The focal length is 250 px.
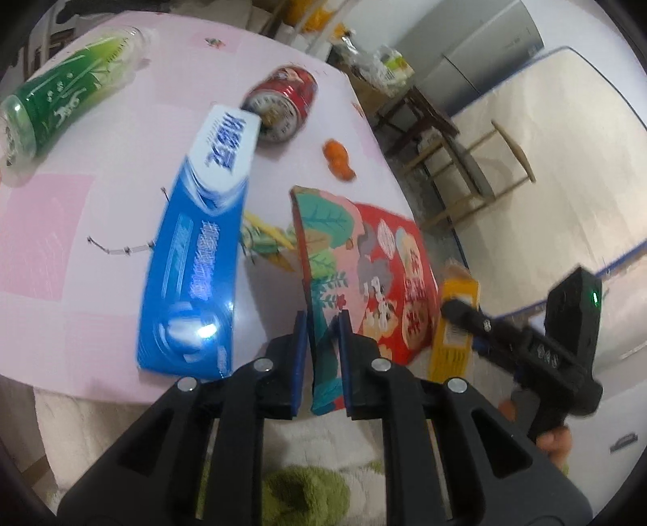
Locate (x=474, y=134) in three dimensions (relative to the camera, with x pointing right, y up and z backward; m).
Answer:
(1.079, 0.883, -1.389)

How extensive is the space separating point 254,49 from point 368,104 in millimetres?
1234

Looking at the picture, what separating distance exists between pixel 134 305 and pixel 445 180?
1.84 meters

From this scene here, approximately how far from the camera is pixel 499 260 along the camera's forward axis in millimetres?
1244

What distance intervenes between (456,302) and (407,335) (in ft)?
0.14

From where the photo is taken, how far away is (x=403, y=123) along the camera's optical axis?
64.36 inches

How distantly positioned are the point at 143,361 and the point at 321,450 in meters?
0.15

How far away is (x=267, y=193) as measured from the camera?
0.661 ft

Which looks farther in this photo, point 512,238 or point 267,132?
point 512,238

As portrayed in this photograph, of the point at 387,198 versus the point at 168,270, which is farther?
the point at 387,198

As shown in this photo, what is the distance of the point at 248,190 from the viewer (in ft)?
0.63

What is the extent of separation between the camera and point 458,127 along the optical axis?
4.902 ft

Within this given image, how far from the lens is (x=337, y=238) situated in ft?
0.44

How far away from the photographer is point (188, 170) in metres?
0.13

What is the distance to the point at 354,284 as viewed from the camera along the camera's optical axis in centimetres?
13.6

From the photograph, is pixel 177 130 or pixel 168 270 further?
pixel 177 130

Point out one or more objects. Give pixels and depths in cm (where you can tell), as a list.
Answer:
- worktop [61, 316]
- red snack bag [376, 283]: 15.0 cm

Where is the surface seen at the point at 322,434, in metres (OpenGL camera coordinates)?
(-0.002, -0.137, -0.157)
